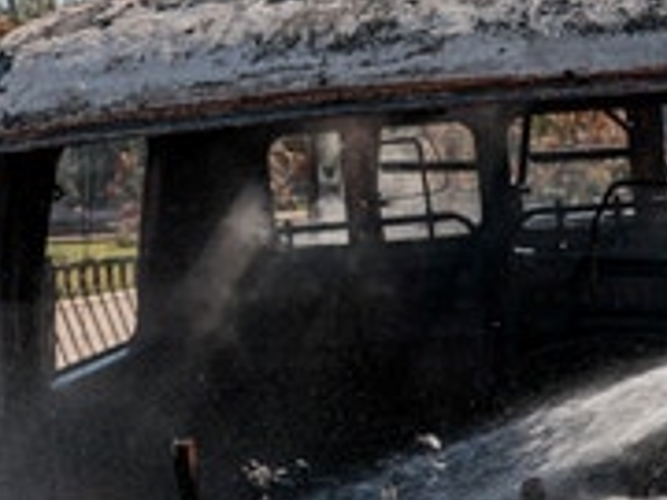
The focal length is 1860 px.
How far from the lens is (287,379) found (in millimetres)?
4203

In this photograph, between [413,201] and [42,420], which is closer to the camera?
[42,420]

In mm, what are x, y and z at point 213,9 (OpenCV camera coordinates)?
(-205, -418, 3341)

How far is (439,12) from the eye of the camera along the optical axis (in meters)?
3.14

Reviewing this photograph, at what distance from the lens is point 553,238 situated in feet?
15.4

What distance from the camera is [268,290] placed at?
4.34 m

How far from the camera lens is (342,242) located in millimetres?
4675

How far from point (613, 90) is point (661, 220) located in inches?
62.0

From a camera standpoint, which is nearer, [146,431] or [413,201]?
[146,431]

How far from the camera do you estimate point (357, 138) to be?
4338 millimetres

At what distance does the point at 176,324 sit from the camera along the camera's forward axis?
430 cm

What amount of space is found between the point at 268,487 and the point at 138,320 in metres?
0.89

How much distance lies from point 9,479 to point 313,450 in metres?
0.66

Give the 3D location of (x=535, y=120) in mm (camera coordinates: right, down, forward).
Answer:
(518, -334, 4793)

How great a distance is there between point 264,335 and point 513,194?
35.8 inches

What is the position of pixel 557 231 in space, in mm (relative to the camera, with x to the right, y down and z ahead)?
(566, -49, 4702)

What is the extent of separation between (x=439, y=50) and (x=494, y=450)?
687 millimetres

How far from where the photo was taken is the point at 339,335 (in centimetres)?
437

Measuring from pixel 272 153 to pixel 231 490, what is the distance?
2.62 ft

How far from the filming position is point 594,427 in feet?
10.3
